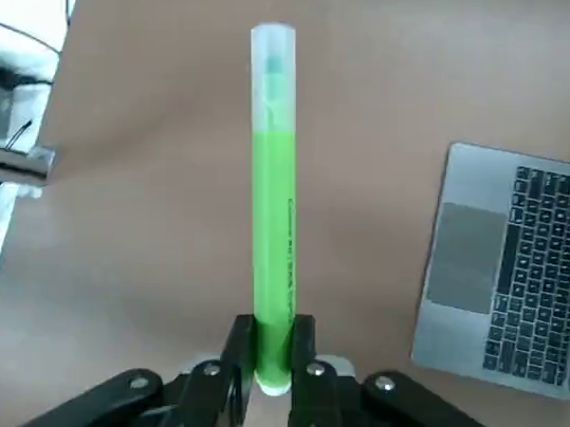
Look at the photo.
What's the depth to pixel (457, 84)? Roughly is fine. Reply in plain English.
22 inches, roughly.

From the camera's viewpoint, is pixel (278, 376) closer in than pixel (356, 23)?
yes

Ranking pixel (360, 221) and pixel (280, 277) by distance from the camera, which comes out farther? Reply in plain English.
Pixel (360, 221) is further away.

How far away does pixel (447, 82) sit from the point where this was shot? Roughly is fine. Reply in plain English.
About 22 inches.

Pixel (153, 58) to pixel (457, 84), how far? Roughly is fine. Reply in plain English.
roughly 17 inches

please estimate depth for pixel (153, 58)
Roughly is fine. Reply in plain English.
I'd say 24 inches.

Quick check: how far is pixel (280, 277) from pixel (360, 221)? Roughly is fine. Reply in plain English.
Just about 17 inches.

